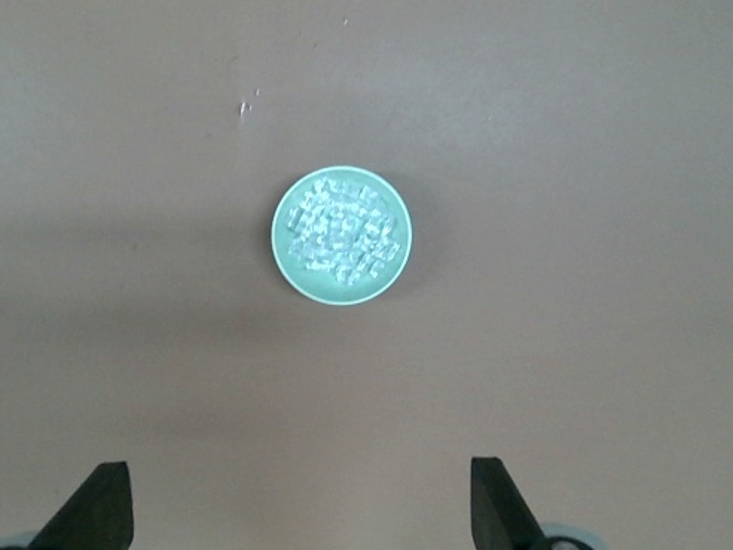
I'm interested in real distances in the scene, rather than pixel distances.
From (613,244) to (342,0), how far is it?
37.2cm

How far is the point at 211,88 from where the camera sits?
1.846ft

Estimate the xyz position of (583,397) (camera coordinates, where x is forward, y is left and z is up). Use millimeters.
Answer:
(650, -240, -135)

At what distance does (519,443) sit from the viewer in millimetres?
659

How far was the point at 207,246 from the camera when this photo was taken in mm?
596

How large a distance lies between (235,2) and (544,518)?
0.656 meters

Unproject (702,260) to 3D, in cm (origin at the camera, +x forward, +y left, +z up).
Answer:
(62.2, -35.5, 1.5)

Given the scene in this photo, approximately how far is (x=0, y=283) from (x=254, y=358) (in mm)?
284

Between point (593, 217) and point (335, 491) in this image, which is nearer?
point (593, 217)

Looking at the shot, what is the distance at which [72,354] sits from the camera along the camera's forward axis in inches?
24.23

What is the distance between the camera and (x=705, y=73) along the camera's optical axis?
0.580m

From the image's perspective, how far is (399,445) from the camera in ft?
2.143

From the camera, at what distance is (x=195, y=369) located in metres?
0.624

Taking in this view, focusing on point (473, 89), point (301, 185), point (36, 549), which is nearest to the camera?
point (36, 549)

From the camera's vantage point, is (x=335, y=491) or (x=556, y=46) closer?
(x=556, y=46)

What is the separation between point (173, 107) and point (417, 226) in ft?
0.904

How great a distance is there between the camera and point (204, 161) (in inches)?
22.74

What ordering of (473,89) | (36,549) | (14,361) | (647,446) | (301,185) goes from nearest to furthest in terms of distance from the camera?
(36,549), (301,185), (473,89), (14,361), (647,446)

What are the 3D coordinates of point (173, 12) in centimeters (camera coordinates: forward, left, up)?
(54.6, 18.9, 25.7)

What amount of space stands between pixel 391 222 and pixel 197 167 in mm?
207

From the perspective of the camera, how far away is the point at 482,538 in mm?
136

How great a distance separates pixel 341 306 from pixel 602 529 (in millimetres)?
408
